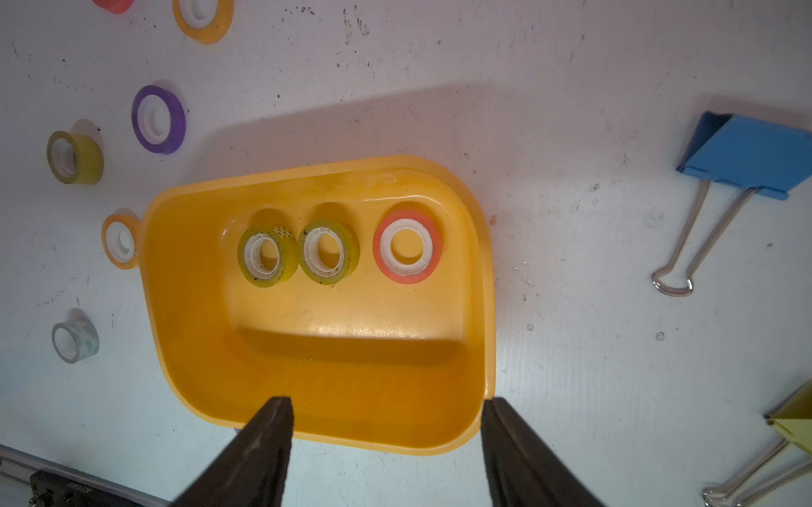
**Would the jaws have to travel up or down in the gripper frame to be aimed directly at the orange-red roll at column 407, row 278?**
Down.

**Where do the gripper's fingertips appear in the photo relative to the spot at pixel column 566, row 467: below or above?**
Above.

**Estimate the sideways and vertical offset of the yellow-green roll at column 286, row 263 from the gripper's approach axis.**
Left: 9.1 cm / down: 2.2 cm.

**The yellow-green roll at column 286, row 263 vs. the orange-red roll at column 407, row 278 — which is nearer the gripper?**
The orange-red roll.

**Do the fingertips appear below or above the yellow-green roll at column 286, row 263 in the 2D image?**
Below.

